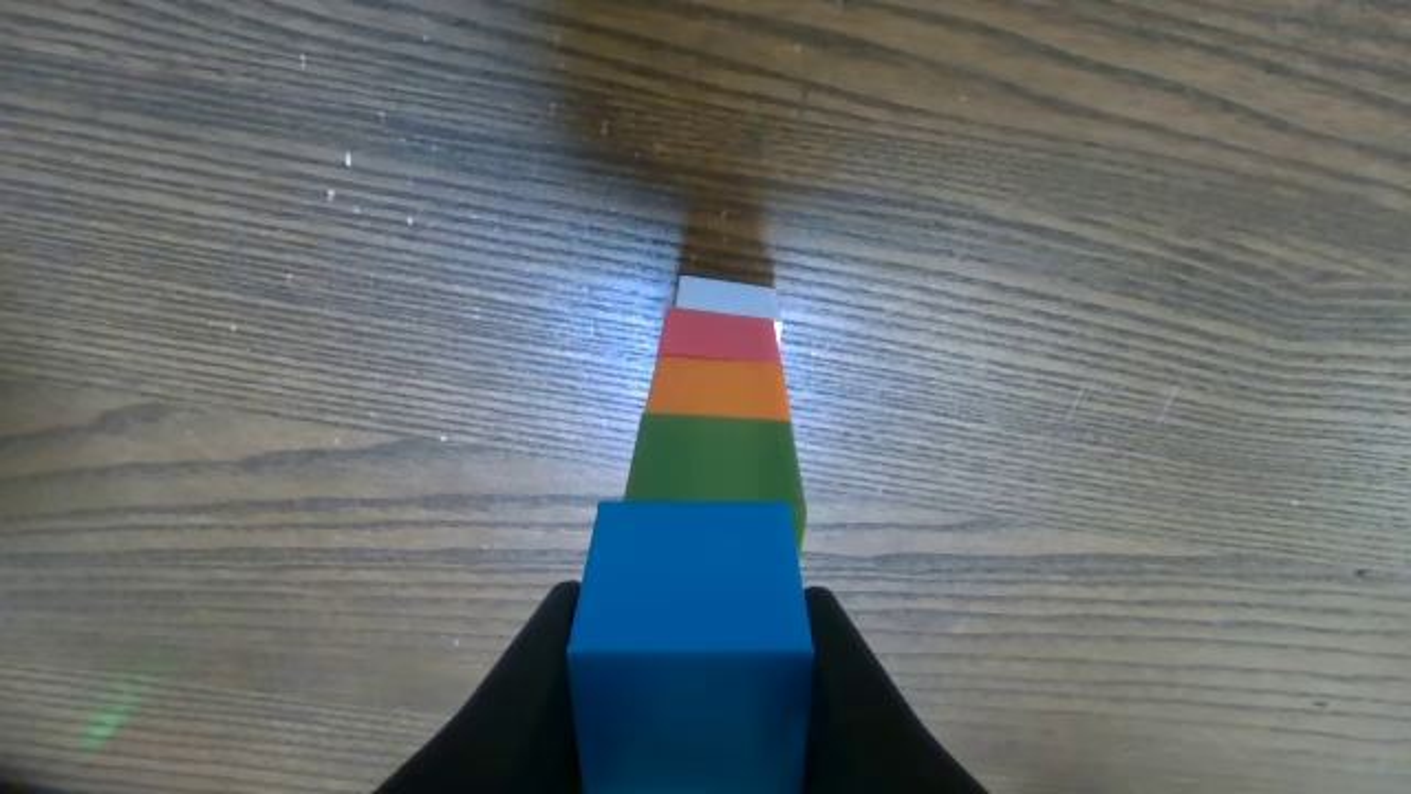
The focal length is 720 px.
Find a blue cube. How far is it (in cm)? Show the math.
Pixel: (693, 640)
Edge pixels: (569, 648), (812, 648)
Size in pixels = 812 - 569 = 243 px
Physical size ≈ 2.5 cm
Distance from the camera = focal length · physical size / size in pixels = 720 · 2.5 / 243 = 7.4 cm
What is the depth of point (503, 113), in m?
0.176
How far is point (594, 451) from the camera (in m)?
0.218
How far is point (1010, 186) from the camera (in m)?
0.181
